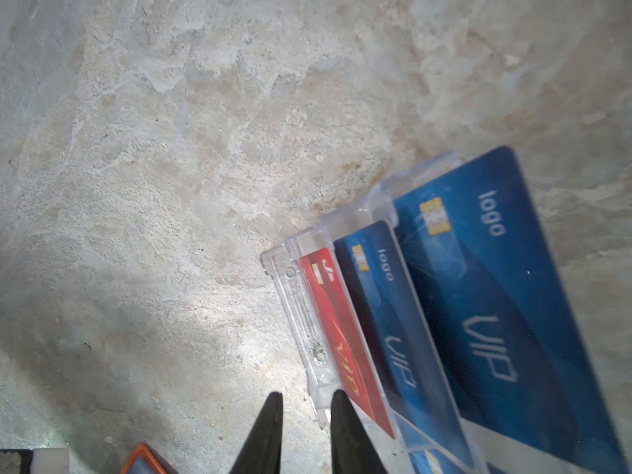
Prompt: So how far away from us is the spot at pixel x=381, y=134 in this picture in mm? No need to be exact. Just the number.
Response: 182

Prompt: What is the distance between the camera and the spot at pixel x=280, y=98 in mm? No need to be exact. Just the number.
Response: 194

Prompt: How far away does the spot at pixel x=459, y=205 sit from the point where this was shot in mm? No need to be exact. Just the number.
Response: 86

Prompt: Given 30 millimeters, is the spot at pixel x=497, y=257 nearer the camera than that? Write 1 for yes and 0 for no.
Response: 0

